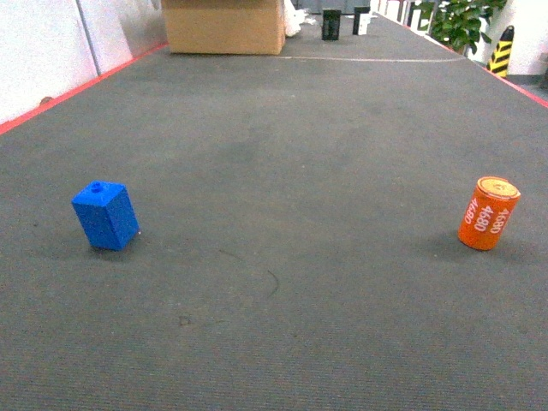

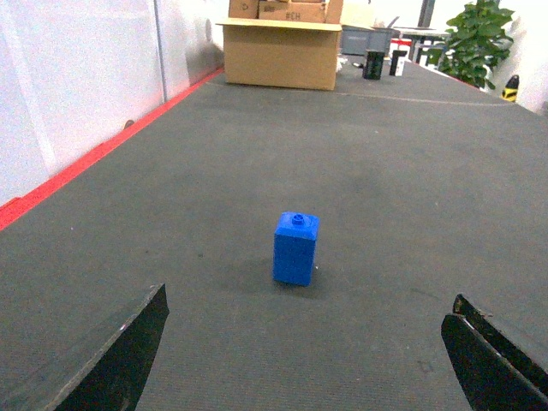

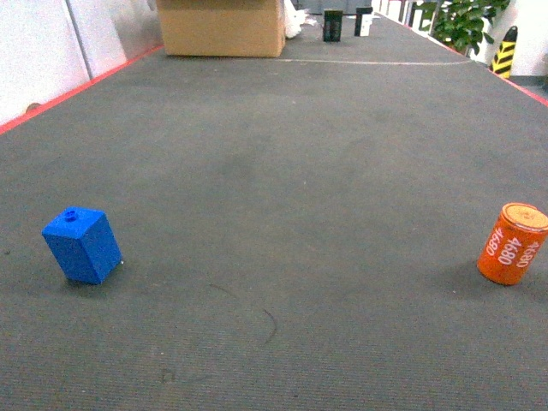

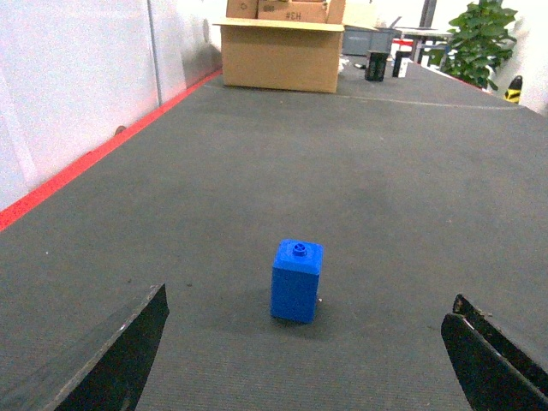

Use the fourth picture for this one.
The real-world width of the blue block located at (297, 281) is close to 2 inches.
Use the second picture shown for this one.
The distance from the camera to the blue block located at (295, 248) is 15 inches.
